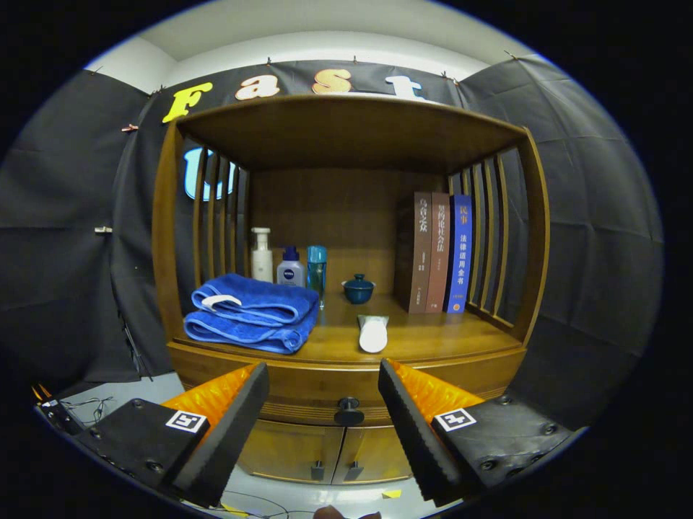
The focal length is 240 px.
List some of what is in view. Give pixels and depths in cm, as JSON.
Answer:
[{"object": "bench", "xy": [435, 339], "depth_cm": 32.1}, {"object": "folded blue towel", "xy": [253, 313], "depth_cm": 28.7}, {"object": "drawer", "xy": [319, 392], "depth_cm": 24.7}, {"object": "small lidded cup", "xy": [358, 288], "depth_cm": 47.8}]

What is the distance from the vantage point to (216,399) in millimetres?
79

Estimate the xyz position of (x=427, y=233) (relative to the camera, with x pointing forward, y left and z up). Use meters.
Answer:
(0.428, -0.154, 0.058)

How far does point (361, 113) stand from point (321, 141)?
12.8 centimetres

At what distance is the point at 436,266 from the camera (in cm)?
43.4

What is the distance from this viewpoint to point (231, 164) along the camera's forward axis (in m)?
0.461

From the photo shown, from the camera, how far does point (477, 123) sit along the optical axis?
24.7 centimetres

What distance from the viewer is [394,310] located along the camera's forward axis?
46.1cm

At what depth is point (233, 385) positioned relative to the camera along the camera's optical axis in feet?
0.316

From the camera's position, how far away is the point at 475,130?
272 mm

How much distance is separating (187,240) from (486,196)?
105.0 cm

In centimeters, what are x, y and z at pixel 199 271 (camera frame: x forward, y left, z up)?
(34.0, 24.4, -2.1)

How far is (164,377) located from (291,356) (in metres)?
1.222

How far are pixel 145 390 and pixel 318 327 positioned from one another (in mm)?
1213

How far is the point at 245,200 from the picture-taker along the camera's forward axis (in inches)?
21.84

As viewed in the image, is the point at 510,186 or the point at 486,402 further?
the point at 510,186

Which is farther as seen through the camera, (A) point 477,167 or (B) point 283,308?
(A) point 477,167

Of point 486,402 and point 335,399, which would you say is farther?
point 335,399
